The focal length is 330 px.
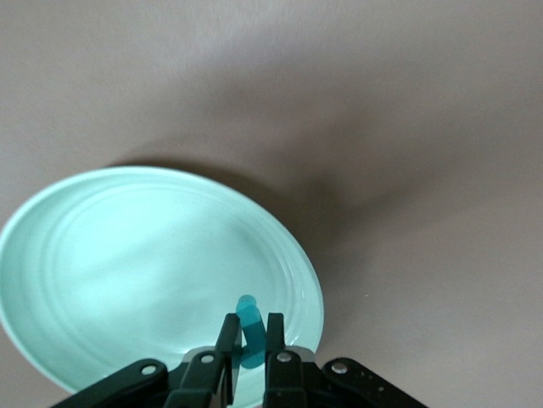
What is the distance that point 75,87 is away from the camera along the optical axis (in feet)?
0.56

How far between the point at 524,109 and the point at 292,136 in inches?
4.95

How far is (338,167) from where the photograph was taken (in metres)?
0.19

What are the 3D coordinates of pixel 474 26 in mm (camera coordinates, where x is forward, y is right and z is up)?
(159, 98, 88)

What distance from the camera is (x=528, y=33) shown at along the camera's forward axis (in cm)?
16.0

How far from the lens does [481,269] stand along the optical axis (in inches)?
8.56

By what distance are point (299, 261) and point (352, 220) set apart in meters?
0.04

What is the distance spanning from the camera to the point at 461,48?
0.533 ft

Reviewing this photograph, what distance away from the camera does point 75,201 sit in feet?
0.60

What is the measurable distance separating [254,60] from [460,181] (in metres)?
0.14

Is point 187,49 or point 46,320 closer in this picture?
point 187,49

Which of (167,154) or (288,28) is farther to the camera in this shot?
(167,154)

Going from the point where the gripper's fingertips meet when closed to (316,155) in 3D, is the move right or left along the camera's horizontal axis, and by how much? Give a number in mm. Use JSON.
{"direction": "right", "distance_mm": 34}

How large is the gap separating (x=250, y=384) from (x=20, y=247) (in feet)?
0.57

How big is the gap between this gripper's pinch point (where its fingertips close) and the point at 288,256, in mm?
48

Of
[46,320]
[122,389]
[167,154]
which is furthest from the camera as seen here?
[46,320]

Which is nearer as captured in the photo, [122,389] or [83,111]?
[122,389]

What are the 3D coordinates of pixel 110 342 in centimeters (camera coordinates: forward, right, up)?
(23.3, -11.7, -9.6)

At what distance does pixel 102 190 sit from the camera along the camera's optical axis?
0.18 meters

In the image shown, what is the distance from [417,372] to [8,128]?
1.051ft

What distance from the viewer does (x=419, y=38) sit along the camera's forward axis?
16.1cm

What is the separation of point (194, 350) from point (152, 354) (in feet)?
0.42

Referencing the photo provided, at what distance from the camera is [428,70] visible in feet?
0.55

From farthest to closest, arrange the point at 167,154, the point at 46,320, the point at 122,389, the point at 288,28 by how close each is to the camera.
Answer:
the point at 46,320 > the point at 167,154 > the point at 288,28 > the point at 122,389

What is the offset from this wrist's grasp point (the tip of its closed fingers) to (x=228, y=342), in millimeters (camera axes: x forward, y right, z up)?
(-33, -8, 8)

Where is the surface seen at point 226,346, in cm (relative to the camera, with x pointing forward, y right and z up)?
(12.9, -1.9, -5.5)

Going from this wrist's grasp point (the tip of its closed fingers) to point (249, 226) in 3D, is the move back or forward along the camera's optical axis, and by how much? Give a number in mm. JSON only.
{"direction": "forward", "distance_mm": 29}
